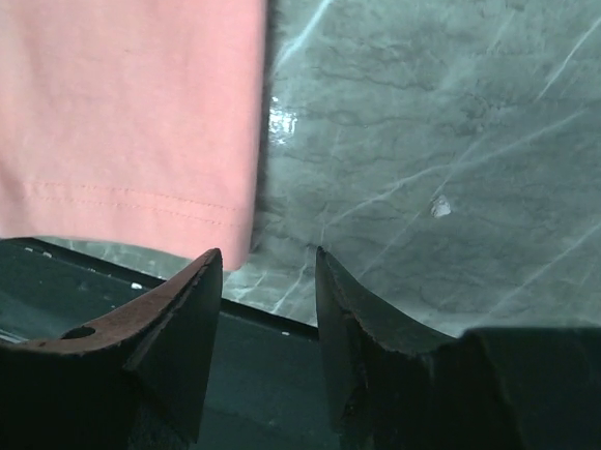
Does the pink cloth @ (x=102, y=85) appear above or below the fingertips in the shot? above
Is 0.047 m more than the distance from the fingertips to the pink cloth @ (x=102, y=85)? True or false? false
